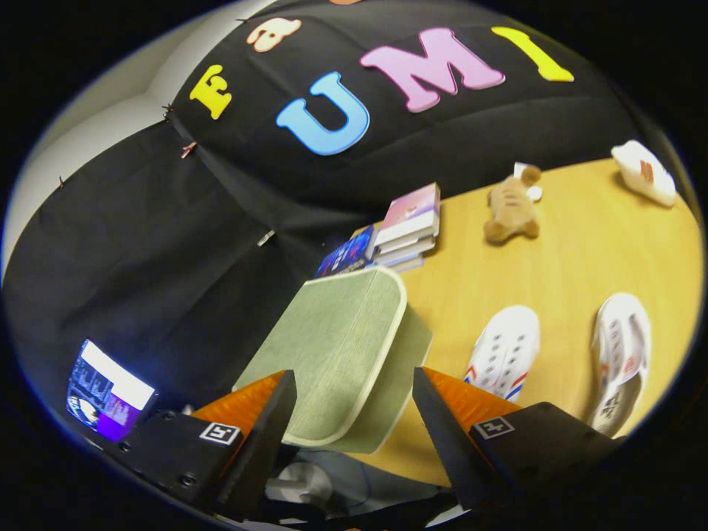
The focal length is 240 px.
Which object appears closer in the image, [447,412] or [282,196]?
[447,412]

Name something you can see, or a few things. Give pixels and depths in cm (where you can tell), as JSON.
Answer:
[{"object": "wooden table", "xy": [585, 251]}, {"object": "green fabric storage box", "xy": [338, 346], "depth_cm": 27.1}]

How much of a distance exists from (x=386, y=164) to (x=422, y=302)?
588 millimetres

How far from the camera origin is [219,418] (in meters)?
0.071

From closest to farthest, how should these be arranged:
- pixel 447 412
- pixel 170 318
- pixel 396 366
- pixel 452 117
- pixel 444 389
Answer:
1. pixel 447 412
2. pixel 444 389
3. pixel 396 366
4. pixel 452 117
5. pixel 170 318

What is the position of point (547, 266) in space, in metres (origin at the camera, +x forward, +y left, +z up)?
(0.320, -0.334, 0.002)

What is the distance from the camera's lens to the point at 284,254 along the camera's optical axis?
123.6 centimetres

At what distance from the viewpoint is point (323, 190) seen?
976 mm

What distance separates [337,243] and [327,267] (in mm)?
419

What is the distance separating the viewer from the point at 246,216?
1142 millimetres

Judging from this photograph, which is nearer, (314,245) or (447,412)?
(447,412)

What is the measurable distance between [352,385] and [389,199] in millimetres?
802

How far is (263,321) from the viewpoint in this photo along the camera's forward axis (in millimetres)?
1076

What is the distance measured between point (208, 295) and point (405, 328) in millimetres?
956

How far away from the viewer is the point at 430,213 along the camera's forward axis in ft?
1.777

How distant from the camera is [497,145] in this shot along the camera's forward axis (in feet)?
1.851

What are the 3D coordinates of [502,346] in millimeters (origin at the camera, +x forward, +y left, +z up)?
(259, -196, -120)

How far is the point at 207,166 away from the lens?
3.264 ft
